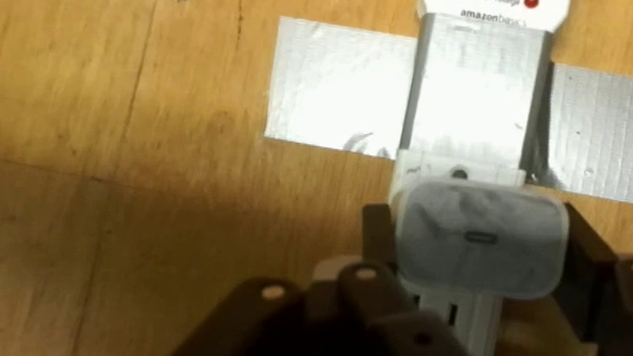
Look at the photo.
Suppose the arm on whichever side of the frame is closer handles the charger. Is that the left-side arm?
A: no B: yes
A: no
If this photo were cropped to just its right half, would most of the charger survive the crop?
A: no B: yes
B: yes
